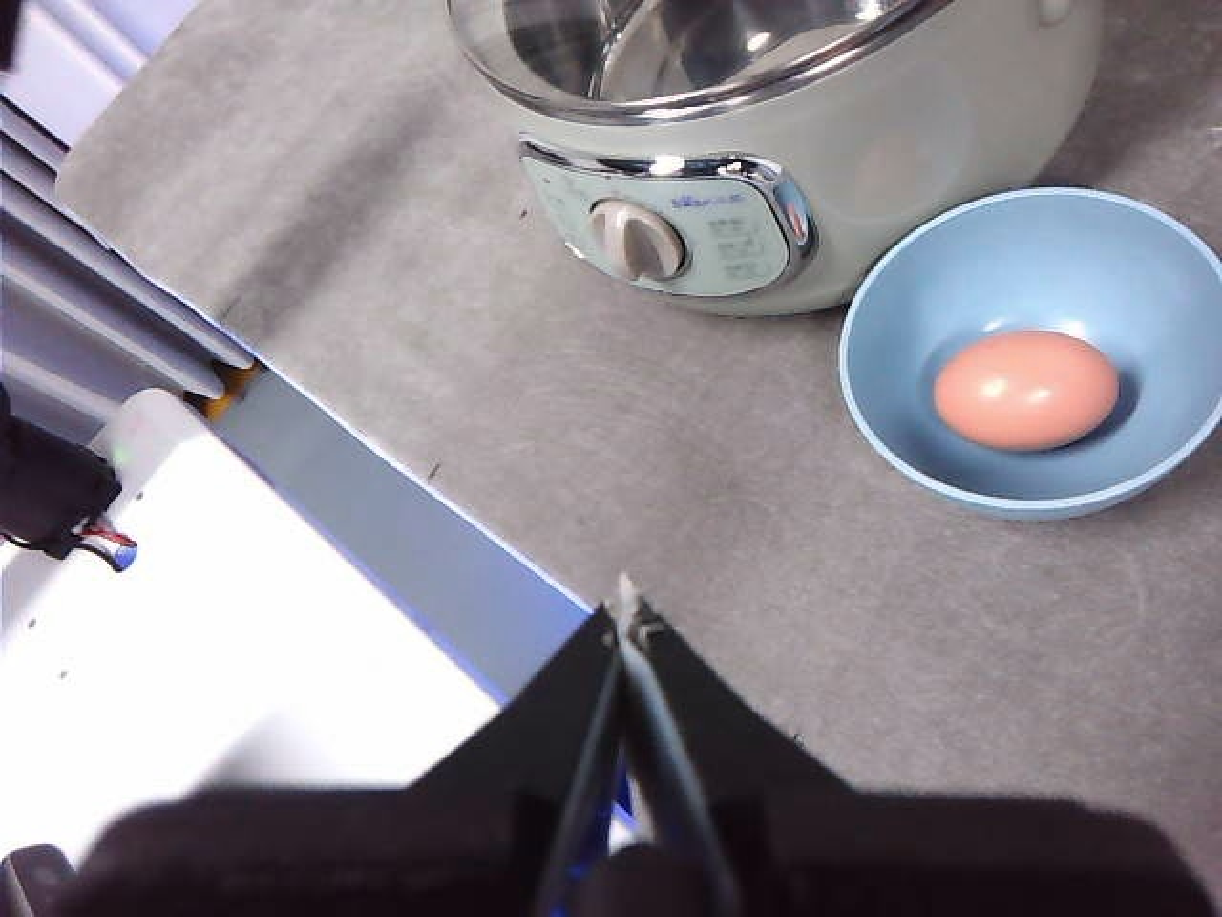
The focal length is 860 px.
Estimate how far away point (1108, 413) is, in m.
0.31
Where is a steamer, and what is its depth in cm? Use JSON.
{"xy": [955, 136], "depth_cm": 29.3}
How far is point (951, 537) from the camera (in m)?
0.32
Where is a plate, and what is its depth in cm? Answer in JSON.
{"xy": [900, 392], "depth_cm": 32.7}
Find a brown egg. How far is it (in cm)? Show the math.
Pixel: (1026, 388)
Opposite edges: (1026, 331), (1026, 449)
Apparent size = 449 - 331 = 118 px
True size ≈ 4.1 cm
Depth = focal length × true size / apparent size = 860 × 4.1 / 118 = 29.9 cm
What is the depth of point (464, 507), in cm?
41.1
